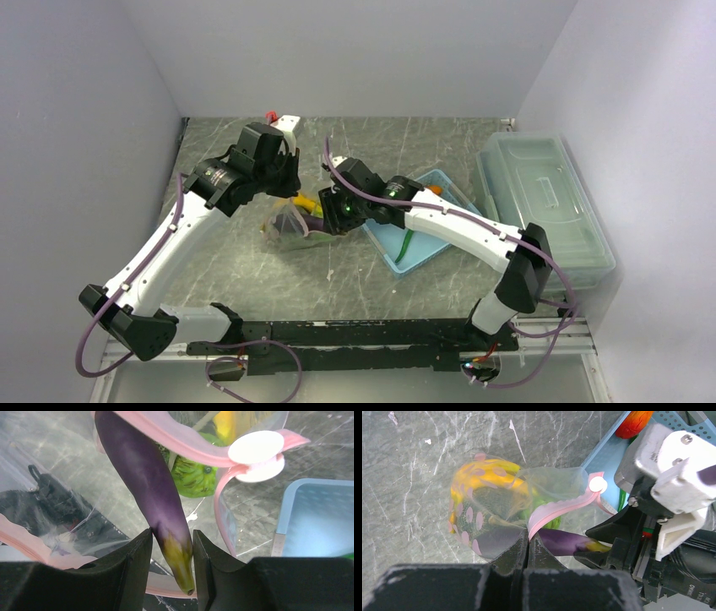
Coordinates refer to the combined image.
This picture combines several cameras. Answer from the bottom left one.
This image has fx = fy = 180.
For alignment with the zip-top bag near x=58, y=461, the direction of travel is left.
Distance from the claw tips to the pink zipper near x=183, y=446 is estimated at 3 inches.
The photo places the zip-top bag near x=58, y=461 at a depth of 16 inches.
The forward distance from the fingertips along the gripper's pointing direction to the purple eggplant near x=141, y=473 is 1 inch.
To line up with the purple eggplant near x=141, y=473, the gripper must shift left.
